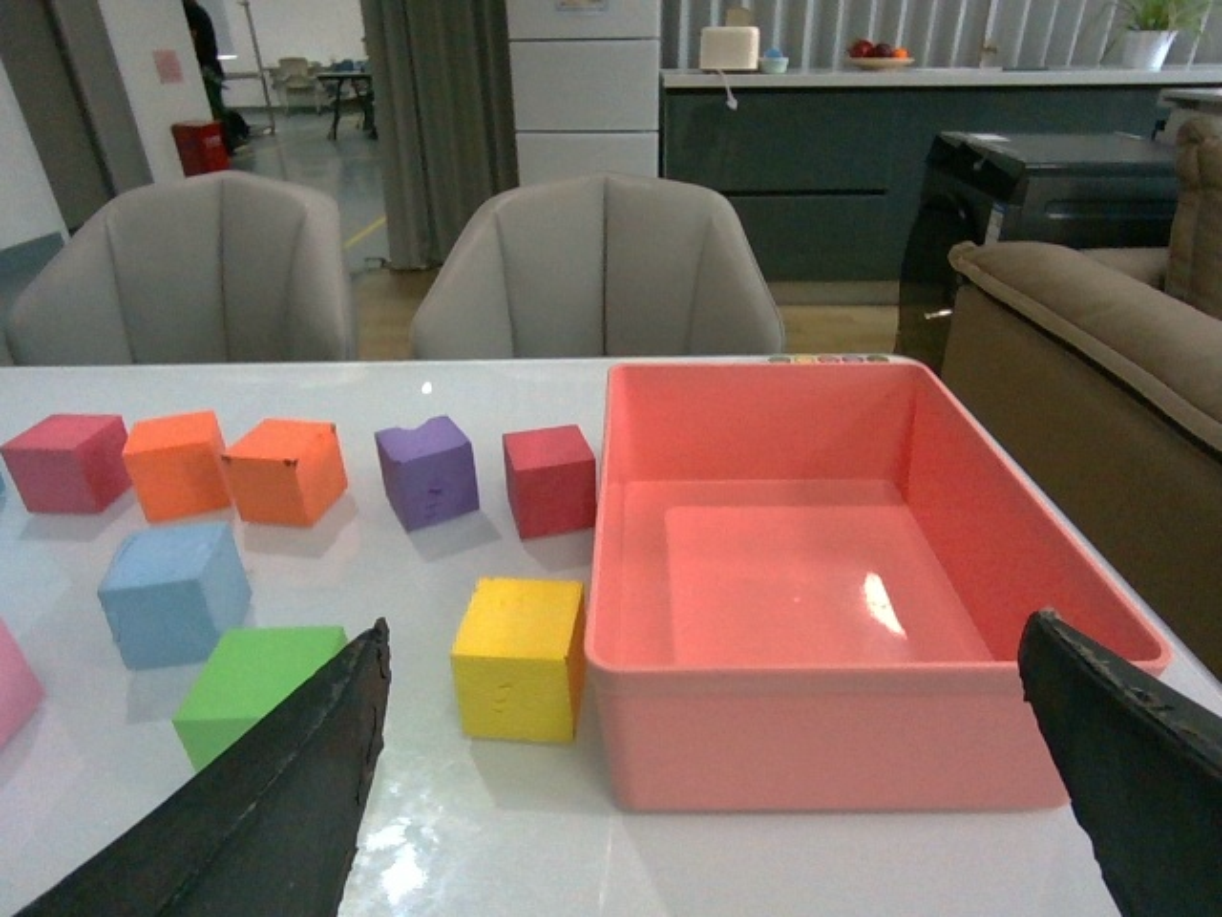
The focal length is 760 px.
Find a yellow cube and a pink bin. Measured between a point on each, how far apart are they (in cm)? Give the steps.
Yellow cube: pixel (520, 656), depth ≈ 37.6 cm
Pink bin: pixel (821, 726), depth ≈ 32.8 cm
Gap in the image plane ≈ 13.8 cm
Depth gap = 37.6 - 32.8 = 4.8 cm
Total distance = √(gap in the image plane² + depth gap²) = √(13.8² + 4.8²) = 14.6 cm
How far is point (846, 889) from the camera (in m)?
0.338
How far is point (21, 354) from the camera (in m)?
1.017
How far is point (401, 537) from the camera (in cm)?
57.8
